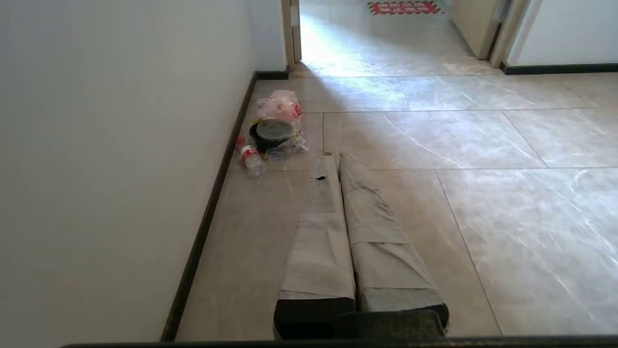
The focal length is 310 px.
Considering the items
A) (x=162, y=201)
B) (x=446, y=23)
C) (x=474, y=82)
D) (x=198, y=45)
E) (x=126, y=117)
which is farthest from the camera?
(x=446, y=23)

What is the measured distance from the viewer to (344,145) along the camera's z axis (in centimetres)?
126.3

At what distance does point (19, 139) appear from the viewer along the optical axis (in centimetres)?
37.4

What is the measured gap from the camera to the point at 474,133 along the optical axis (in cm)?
129.2

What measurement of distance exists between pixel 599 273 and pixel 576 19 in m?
1.320

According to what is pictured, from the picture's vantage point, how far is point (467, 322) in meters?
0.736

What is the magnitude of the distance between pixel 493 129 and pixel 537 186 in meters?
0.345

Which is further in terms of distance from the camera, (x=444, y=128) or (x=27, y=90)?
(x=444, y=128)

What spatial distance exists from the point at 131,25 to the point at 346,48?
1.660 meters

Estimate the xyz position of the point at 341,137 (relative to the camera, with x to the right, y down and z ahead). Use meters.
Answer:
(0.131, -0.173, 1.304)

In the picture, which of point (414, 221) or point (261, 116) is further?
point (261, 116)

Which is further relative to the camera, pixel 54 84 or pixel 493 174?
pixel 493 174

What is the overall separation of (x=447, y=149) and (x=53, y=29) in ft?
3.912

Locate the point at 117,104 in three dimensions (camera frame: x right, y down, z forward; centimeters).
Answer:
(-34.0, -13.3, 55.5)

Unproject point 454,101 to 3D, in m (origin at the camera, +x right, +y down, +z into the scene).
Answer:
(0.688, -0.372, 1.492)

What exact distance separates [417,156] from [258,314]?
2.631 ft

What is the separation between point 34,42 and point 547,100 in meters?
1.826

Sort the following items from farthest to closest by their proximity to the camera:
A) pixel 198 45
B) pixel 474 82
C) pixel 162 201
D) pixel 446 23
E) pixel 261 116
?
pixel 446 23 > pixel 474 82 > pixel 261 116 > pixel 198 45 > pixel 162 201

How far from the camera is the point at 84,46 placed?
0.479 m

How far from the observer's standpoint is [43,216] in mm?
407

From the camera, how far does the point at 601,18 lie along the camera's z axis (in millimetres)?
1491

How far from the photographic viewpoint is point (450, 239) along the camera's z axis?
0.912m

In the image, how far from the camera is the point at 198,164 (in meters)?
0.922
